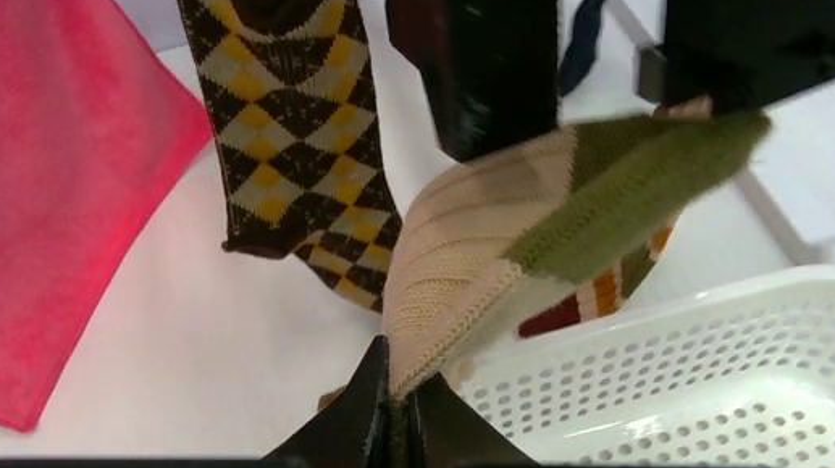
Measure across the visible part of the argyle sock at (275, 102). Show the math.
Real size ≈ 7.0 cm
Opposite edges: (209, 115), (373, 85)
Size in the image = √((373 − 209)² + (115 − 85)²) = 167 px
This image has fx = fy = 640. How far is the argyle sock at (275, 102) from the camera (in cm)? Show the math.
Distance from the camera = focal length × real size ÷ size in the image = 640 × 7.0 ÷ 167 = 26.8 cm
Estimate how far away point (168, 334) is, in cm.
43.4
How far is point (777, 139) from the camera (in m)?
0.487
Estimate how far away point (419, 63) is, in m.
0.148
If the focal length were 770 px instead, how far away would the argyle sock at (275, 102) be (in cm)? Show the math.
Distance from the camera = focal length × real size ÷ size in the image = 770 × 7.0 ÷ 167 = 32.3 cm
